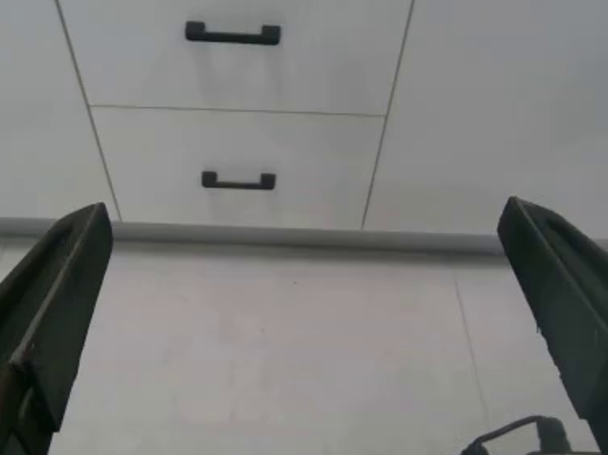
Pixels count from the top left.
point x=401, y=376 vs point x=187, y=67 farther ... point x=401, y=376
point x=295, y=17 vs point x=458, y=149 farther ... point x=458, y=149
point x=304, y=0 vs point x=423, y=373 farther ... point x=423, y=373
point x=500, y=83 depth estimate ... 648 mm
